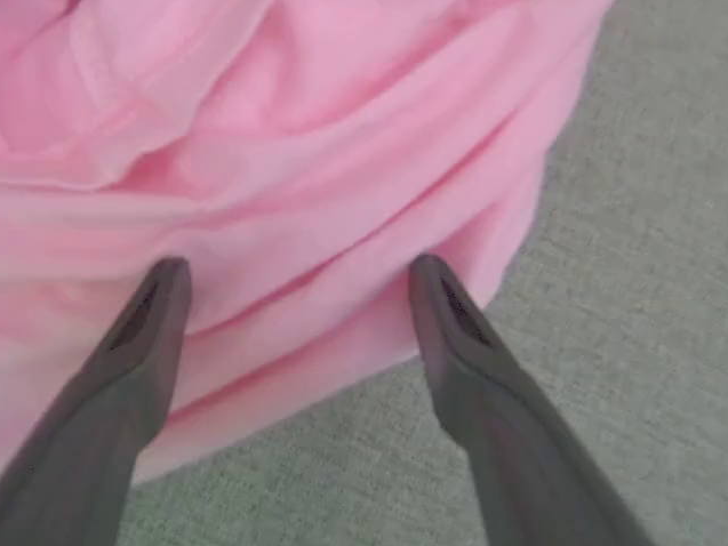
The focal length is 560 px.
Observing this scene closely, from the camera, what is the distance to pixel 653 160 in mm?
160

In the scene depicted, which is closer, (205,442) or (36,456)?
(36,456)

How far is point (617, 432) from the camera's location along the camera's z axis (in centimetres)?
14.1

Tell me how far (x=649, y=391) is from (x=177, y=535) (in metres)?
0.113

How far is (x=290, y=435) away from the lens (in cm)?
12.2

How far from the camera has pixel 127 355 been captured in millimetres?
78

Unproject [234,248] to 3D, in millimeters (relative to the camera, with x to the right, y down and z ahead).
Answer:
(-26, -5, 110)

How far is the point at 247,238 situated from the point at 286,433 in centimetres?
4.4

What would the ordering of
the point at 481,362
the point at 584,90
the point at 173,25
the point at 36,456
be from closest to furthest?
1. the point at 36,456
2. the point at 481,362
3. the point at 173,25
4. the point at 584,90

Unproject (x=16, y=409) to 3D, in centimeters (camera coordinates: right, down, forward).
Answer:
(-6.7, 2.6, 10.0)

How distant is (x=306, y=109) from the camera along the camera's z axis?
115 millimetres

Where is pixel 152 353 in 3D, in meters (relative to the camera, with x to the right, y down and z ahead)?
(-0.032, 0.012, 0.080)

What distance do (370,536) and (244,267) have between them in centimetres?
6.3

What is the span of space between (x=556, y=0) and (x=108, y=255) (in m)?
0.113

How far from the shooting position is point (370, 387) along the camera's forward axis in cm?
12.9

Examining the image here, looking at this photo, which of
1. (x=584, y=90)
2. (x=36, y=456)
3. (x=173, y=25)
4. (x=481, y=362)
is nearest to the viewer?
(x=36, y=456)

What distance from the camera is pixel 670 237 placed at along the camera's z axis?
0.511ft

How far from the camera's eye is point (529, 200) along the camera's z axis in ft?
0.452

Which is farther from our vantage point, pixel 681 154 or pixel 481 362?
pixel 681 154

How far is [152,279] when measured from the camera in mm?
96

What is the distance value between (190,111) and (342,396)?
0.070 m

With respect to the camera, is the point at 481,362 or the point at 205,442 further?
the point at 205,442

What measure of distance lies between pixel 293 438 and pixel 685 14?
0.554ft
